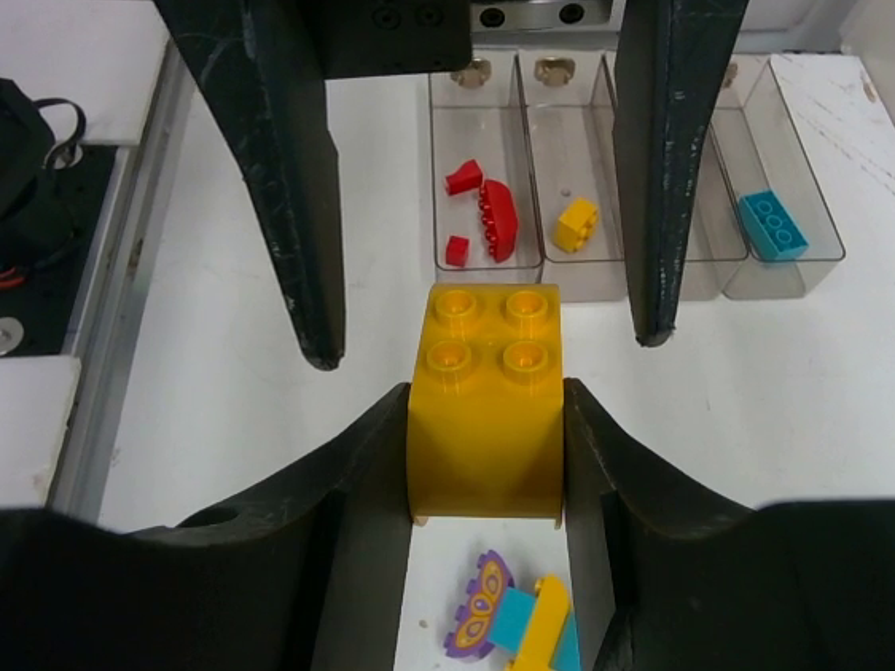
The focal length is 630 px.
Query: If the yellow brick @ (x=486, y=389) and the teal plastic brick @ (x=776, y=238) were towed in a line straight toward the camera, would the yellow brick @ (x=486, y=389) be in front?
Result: Yes.
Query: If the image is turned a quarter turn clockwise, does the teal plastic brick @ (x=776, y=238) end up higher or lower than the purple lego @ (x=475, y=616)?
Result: Lower.
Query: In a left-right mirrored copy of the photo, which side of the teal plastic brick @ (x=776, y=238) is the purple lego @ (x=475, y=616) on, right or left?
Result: Right.
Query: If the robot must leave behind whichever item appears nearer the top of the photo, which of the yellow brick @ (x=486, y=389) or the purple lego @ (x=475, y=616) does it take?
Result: The purple lego.
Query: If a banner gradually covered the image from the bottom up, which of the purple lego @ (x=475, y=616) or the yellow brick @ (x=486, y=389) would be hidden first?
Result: The purple lego.
